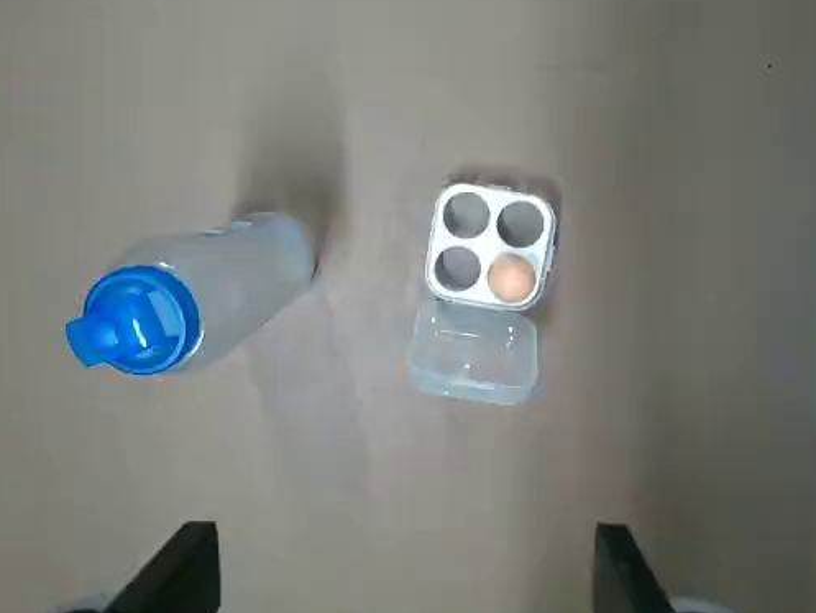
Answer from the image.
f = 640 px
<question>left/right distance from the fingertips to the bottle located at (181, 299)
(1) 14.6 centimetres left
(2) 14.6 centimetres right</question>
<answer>1</answer>
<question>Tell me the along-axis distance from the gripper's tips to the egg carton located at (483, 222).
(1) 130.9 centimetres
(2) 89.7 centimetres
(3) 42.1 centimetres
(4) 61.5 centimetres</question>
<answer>3</answer>
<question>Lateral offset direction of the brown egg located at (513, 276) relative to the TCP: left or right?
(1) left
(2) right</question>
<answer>2</answer>
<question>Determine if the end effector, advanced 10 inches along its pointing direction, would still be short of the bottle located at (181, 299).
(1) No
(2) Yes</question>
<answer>1</answer>
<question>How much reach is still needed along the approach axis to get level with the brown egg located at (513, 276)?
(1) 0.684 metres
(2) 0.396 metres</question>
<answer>2</answer>
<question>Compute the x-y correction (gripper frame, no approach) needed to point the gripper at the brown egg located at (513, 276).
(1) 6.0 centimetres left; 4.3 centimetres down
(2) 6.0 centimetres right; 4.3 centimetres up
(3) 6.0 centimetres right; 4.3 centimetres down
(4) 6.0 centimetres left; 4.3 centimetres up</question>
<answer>2</answer>
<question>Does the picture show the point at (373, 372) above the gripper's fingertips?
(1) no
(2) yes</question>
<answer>2</answer>
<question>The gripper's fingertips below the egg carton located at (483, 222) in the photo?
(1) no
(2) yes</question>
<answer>2</answer>
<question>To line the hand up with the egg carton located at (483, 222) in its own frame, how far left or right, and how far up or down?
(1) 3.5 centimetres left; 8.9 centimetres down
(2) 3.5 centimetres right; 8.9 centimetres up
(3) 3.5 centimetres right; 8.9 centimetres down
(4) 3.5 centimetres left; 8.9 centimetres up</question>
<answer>2</answer>
